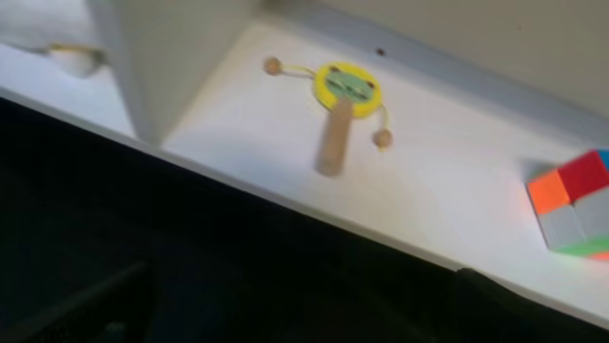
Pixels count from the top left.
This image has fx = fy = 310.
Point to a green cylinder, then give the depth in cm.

not in frame

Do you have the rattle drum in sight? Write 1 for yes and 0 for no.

1

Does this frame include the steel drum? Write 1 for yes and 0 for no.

0

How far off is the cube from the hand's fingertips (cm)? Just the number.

18.9

